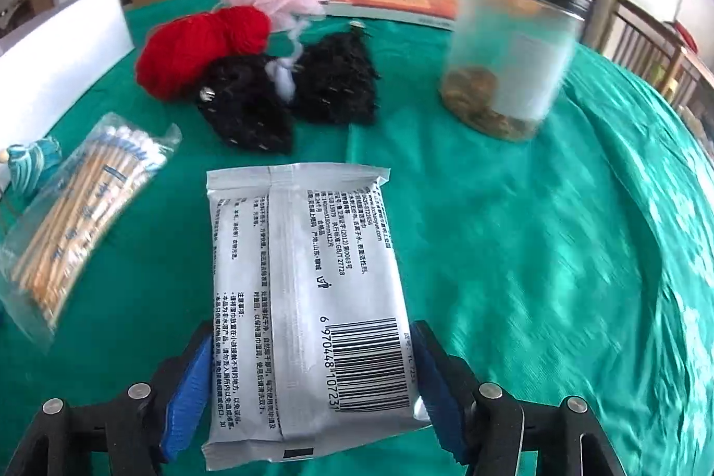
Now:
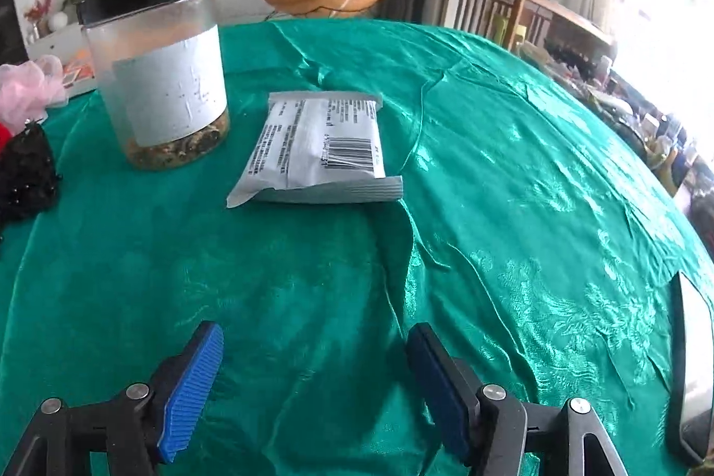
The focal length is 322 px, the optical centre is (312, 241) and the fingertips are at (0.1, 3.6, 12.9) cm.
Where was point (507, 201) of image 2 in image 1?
[689, 264]
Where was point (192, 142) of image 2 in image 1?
[526, 126]
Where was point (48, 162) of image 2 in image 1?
[372, 74]
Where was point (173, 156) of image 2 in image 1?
[509, 131]
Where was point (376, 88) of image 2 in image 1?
[616, 128]
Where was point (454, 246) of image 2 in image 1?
[671, 286]
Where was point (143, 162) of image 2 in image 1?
[478, 122]
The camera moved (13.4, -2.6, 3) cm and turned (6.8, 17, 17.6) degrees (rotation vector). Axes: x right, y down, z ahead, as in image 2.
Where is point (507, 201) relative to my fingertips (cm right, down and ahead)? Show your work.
Same point in image 1: (689, 264)
Lens distortion: too large to triangulate
Depth by eye ≈ 17.6 cm
Right of the camera ≈ 12.3 cm
Down from the camera ≈ -2.6 cm
Offset = (right, down, depth) − fingertips = (12.3, -2.6, 17.6) − (0.1, 3.6, 12.9) = (12.2, -6.2, 4.7) cm
Would closing now pinch that exact spot? no
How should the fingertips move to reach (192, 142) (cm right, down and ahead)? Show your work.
Same point in image 1: (526, 126)
Lens distortion: too large to triangulate
Depth by eye ≈ 18.2 cm
Right of the camera ≈ -7.4 cm
Down from the camera ≈ -6.2 cm
Offset = (right, down, depth) − fingertips = (-7.4, -6.2, 18.2) − (0.1, 3.6, 12.9) = (-7.5, -9.8, 5.3) cm
Would closing now pinch that exact spot? no
